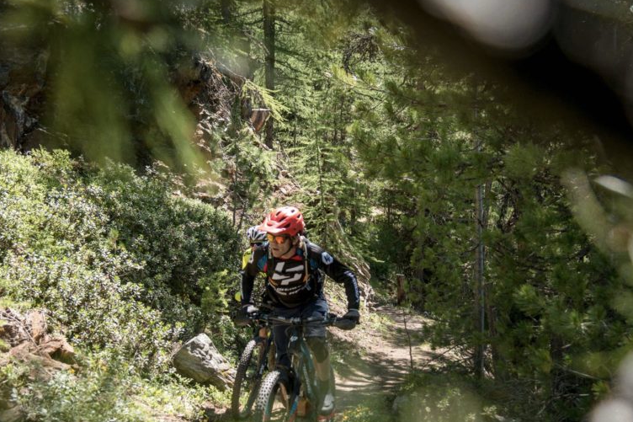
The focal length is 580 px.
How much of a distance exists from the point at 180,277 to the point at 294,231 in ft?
18.8

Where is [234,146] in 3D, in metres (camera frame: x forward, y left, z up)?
(14.80, 2.05, 1.62)

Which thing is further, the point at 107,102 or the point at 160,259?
the point at 160,259

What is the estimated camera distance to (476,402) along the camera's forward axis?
8.03 m

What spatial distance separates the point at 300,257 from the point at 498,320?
9.56 feet

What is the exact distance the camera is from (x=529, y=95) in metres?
2.23

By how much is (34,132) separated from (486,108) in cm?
1125

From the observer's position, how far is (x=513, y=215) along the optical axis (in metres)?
9.81

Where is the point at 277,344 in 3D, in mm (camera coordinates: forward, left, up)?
(5813, 387, -1344)

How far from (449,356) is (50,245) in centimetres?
882

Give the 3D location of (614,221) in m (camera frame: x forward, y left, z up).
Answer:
(4.32, -2.27, -0.08)

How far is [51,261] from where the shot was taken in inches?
322

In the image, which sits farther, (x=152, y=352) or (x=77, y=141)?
(x=152, y=352)

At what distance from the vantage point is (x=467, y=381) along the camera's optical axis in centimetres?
943

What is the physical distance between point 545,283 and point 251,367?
233 inches

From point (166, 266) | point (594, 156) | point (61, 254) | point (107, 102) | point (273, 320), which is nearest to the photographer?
point (107, 102)

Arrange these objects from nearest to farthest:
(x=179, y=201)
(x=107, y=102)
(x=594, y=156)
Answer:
1. (x=107, y=102)
2. (x=594, y=156)
3. (x=179, y=201)

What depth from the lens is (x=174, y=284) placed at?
10.8 metres

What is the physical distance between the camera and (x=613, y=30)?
2234 millimetres

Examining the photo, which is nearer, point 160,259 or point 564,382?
point 564,382

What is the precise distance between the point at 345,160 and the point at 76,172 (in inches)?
206

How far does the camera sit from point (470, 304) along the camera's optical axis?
9416mm

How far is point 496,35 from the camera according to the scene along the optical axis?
2091 millimetres
